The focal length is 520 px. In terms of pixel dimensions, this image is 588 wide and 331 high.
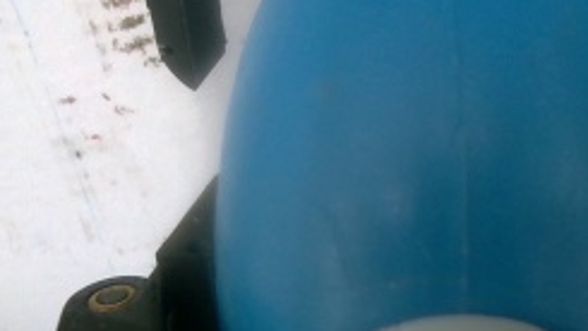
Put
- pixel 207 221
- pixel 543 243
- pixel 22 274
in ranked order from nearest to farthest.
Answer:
1. pixel 543 243
2. pixel 207 221
3. pixel 22 274

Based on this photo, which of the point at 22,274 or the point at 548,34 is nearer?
the point at 548,34

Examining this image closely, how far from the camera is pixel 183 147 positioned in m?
0.30

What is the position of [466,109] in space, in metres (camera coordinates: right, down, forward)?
(0.022, -0.007, 0.063)

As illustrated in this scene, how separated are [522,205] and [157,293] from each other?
0.174 ft

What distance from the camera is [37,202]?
1.099 ft

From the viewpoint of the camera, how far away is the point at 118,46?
0.941 ft

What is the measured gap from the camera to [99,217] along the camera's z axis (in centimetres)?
32.9

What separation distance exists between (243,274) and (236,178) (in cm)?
1.4

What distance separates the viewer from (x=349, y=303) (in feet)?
0.21

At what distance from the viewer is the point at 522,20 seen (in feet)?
0.21

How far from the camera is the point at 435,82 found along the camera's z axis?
0.212ft

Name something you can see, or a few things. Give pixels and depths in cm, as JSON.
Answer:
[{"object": "bottle", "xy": [447, 171], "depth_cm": 6.3}]

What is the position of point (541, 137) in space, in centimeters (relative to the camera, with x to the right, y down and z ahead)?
(3.1, -0.3, 6.2)

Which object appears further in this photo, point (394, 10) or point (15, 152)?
point (15, 152)

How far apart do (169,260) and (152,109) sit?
0.22 metres

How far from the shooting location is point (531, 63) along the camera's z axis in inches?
2.48
